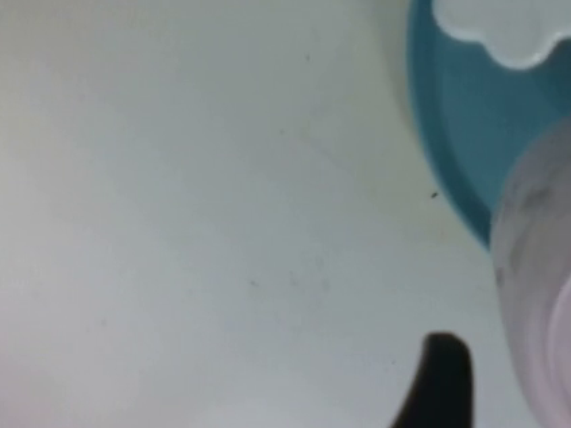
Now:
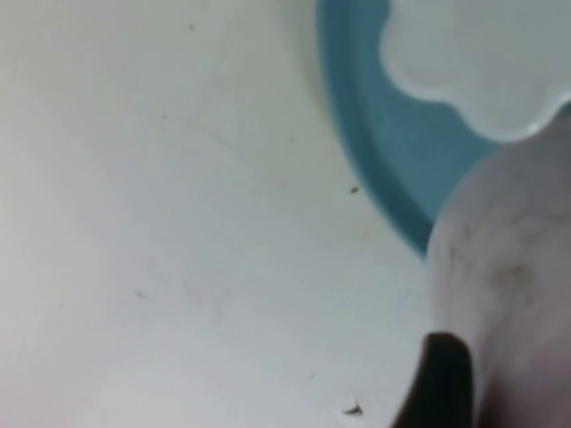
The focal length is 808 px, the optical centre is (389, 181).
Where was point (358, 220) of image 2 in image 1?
[437, 220]
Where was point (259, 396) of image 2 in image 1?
[349, 375]
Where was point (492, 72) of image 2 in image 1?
[506, 16]
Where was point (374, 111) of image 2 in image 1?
[452, 126]
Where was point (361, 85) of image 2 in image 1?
[441, 104]
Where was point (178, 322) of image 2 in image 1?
[284, 306]
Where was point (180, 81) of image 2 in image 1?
[295, 102]
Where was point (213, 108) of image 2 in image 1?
[321, 124]
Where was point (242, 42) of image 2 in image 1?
[346, 70]
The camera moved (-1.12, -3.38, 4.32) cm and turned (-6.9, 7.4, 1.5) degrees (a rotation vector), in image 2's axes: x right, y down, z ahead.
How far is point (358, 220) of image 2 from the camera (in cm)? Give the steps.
In image 1: (437, 220)
Lens distortion: small
Without the rotation = (437, 220) rotated by (6.9, -7.4, -1.5) degrees = (332, 123)
Parallax in y = 123 - 220 = -97 px
Pixels from centre = 123 - 181 = -58 px
Depth = (focal length · move down - pixels from centre · move ahead) / parallax = (808 · (-3.38) - (-58) · 4.32) / (-97) = (-2731.04 - (-250.56)) / (-97) = -2480.48 / (-97) = 25.6 cm
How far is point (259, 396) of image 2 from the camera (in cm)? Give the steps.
In image 1: (349, 375)
Lens distortion: small
Without the rotation = (349, 375) rotated by (6.9, -7.4, -1.5) degrees = (249, 279)
Parallax in y = 279 - 396 = -117 px
Pixels from centre = 279 - 181 = 98 px
Depth = (focal length · move down - pixels from centre · move ahead) / parallax = (808 · (-3.38) - 98 · 4.32) / (-117) = (-2731.04 - 423.36) / (-117) = -3154.4 / (-117) = 27.0 cm
